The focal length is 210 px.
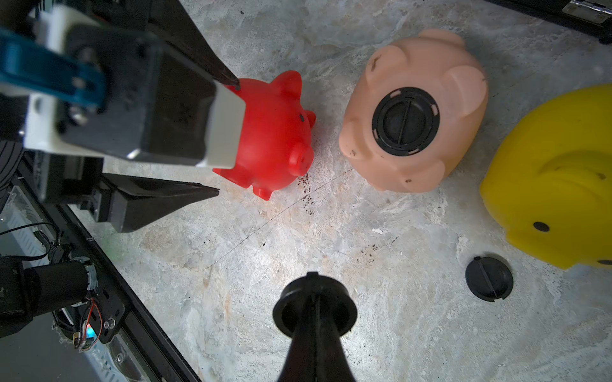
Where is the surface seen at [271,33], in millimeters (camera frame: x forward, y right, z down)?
(302, -57, -204)

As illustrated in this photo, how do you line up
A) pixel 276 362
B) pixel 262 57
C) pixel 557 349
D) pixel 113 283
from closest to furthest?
pixel 557 349 → pixel 276 362 → pixel 262 57 → pixel 113 283

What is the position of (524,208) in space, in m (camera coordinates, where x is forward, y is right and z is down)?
(0.145, 0.144, 0.013)

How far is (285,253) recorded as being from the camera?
264mm

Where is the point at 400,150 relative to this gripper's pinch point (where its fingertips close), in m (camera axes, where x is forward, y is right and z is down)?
(0.059, 0.063, -0.076)

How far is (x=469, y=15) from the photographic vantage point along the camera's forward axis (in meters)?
0.231

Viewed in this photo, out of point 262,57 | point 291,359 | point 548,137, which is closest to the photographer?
point 291,359

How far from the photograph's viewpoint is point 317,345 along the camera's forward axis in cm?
6.7

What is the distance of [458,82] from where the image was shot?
0.436ft

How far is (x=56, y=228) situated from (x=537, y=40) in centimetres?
73.7

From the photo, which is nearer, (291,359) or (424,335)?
(291,359)

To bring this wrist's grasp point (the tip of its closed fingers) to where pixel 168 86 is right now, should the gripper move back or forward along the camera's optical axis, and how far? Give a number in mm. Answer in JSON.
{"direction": "back", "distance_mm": 32}

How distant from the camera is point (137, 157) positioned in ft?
0.203

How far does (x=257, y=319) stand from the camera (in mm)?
267

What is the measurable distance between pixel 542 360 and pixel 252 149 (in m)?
0.309

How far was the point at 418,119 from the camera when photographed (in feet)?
0.490

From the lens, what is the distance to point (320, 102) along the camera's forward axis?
27.0 cm

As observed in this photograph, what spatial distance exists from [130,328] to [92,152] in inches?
15.09

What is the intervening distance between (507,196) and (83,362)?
587 mm

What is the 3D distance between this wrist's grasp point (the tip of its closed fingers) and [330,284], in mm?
18

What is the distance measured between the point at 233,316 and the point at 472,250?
28.5cm

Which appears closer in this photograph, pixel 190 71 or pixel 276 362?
pixel 190 71

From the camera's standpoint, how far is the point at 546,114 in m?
0.146

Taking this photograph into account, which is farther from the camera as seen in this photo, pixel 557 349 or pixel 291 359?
pixel 557 349

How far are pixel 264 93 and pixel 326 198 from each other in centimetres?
12.7

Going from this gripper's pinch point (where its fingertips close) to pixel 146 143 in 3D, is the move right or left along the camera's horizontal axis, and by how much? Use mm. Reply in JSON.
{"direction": "left", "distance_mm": 48}

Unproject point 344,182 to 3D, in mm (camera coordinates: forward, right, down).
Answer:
(253, 39, -6)
